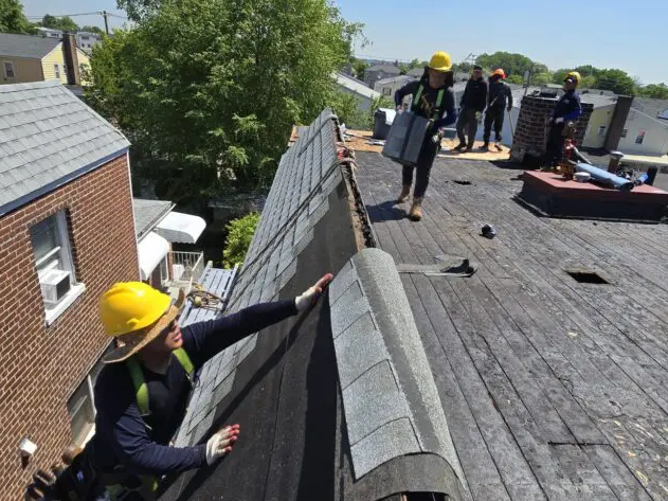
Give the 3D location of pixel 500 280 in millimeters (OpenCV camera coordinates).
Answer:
(1613, 286, 4358)

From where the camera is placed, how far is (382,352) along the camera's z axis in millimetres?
1722

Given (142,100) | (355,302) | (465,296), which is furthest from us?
(142,100)

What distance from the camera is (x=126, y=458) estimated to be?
7.42 feet

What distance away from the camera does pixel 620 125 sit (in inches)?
1260

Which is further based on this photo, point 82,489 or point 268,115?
point 268,115

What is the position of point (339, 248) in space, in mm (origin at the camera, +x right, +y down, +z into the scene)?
(41, -14, 2979)

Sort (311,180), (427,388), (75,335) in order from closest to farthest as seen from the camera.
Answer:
1. (427,388)
2. (311,180)
3. (75,335)

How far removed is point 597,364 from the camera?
3095mm

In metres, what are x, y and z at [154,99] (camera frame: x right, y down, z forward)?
(-7.63, -6.47, 20.10)

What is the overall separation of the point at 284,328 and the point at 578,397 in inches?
73.3

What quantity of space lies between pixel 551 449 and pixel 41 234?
830 cm

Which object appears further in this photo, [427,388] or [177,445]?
[177,445]

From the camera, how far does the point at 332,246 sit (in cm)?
309

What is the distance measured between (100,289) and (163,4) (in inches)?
652

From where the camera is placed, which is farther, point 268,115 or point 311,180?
point 268,115

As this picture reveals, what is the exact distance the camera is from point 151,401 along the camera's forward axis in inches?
98.6

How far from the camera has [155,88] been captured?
823 inches

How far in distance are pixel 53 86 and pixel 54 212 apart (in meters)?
3.41

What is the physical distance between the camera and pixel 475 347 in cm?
321

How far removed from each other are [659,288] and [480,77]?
6.77m

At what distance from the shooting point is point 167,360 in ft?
8.47

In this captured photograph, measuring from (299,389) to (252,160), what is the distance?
19705 mm
